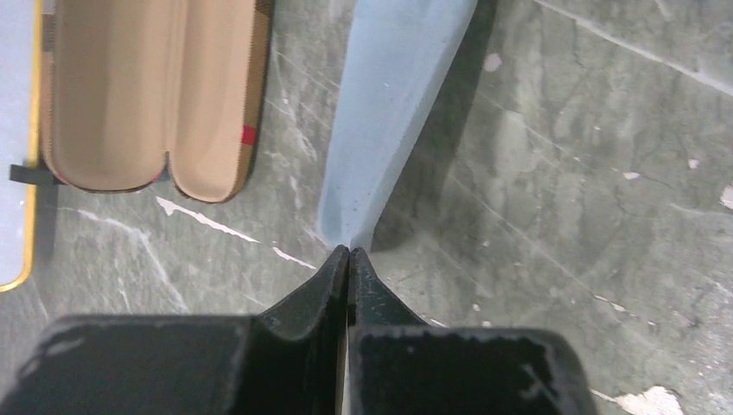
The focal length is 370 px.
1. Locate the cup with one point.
No cup in view, so I can't say.
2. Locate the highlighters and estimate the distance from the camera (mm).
I don't see the highlighters anywhere in the frame.
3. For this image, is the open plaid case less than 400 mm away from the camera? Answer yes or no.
yes
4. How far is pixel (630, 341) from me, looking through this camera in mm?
138 mm
